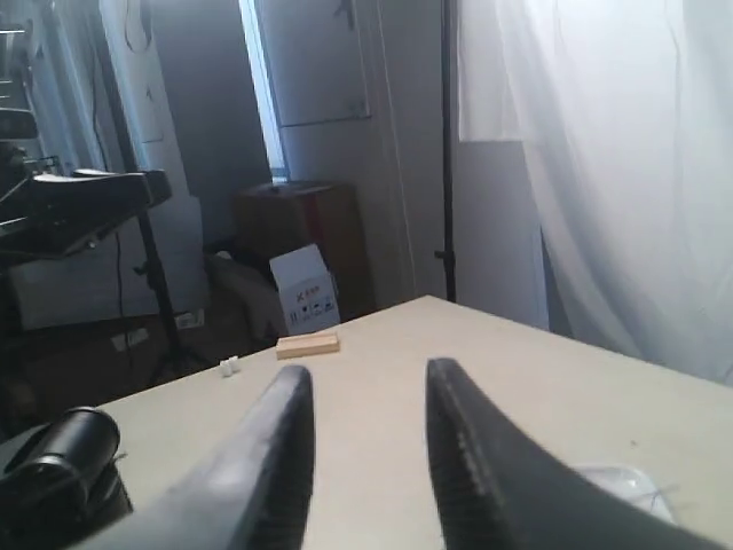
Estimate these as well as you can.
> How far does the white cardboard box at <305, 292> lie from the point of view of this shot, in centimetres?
Roughly 197.0 cm.
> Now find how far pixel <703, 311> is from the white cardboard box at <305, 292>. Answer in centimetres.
Somewhere around 130.2 cm.
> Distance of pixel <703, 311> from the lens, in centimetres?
90.6 cm or so.
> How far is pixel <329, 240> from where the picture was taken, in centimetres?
It's 218.7 cm away.
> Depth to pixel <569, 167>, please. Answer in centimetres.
It's about 108.5 cm away.
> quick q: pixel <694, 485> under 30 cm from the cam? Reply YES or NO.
NO.
